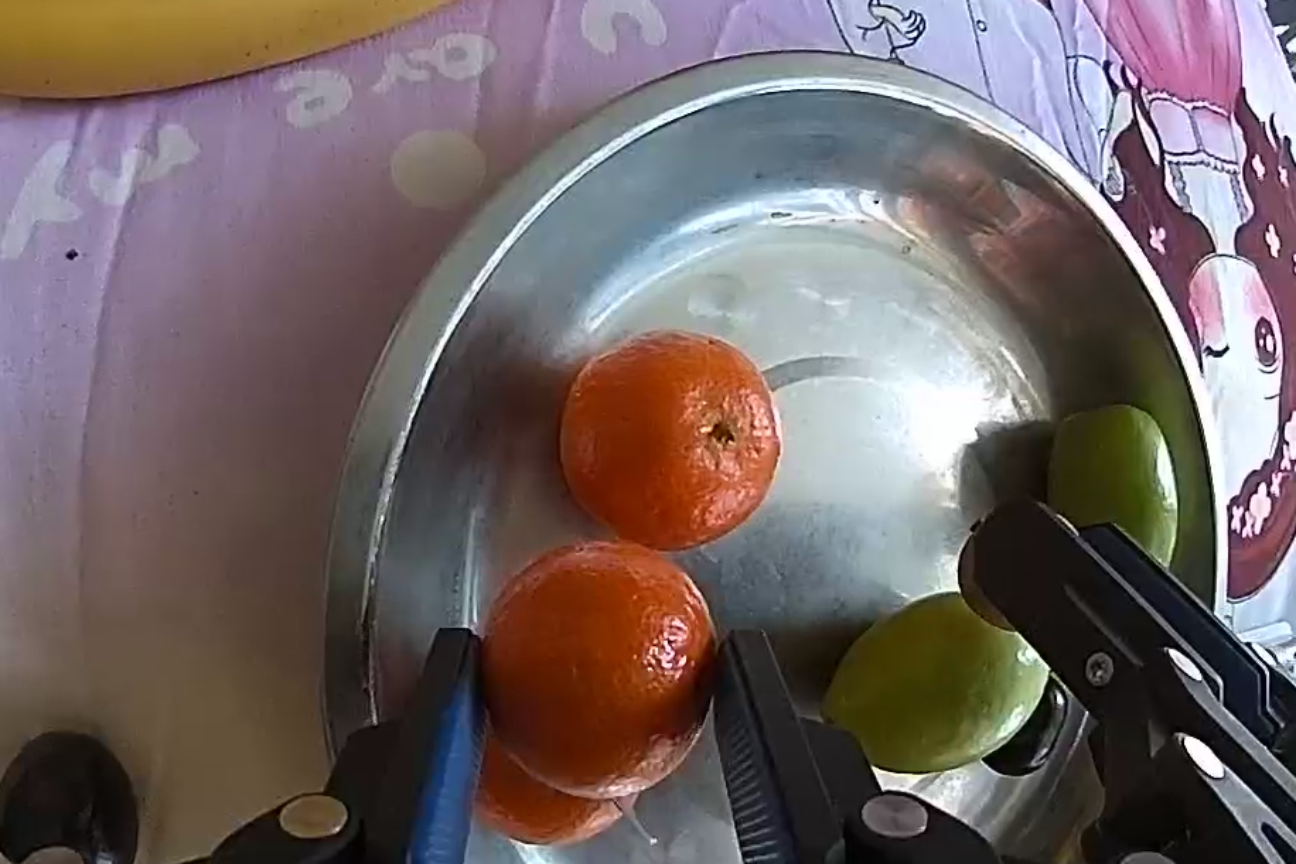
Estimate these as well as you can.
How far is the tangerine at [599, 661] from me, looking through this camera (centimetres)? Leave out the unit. 11.8
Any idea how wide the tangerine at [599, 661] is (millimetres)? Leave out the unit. 32
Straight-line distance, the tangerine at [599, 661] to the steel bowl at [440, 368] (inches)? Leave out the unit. 3.6
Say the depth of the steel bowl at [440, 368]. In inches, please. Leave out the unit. 7.5
